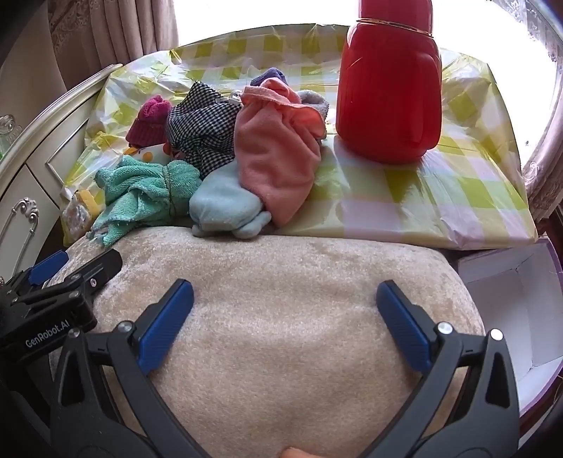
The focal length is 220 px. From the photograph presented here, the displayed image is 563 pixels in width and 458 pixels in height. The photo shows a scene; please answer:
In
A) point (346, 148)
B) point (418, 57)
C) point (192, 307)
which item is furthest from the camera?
point (346, 148)

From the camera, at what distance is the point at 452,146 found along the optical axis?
0.851 ft

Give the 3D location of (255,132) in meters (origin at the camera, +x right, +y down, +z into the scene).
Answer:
(-0.024, -0.070, 0.167)

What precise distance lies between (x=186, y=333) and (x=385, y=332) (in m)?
0.092

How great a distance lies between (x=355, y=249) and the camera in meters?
0.132

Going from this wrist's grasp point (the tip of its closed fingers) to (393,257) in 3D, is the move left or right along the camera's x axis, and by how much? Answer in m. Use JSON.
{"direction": "right", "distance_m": 0.069}

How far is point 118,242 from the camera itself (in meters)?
0.138

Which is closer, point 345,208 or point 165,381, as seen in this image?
point 165,381

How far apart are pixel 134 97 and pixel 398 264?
0.602 m

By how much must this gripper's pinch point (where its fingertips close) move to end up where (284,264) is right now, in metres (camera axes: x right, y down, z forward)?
(-0.001, -0.011, -0.008)

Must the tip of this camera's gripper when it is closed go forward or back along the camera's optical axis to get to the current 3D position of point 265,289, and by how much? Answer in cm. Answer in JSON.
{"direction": "back", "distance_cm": 2.1}

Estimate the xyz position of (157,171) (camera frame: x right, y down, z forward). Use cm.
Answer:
(-12.0, -4.5, 17.4)

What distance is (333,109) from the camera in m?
0.342

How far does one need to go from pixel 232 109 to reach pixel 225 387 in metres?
0.229

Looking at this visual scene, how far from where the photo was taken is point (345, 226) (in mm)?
187

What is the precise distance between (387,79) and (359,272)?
0.182m

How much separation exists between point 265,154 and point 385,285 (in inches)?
5.13

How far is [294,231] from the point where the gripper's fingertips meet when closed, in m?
0.066

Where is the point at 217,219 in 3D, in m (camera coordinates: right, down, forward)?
(-0.045, 0.001, 0.143)

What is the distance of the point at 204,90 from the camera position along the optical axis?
199 millimetres

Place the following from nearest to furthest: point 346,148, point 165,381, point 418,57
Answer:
1. point 165,381
2. point 418,57
3. point 346,148

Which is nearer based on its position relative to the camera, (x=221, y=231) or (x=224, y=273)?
(x=224, y=273)

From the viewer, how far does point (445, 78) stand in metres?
0.299

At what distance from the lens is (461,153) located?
0.812 feet

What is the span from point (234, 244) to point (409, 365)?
12.3cm

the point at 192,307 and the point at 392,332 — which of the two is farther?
the point at 192,307

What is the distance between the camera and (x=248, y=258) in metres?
0.127
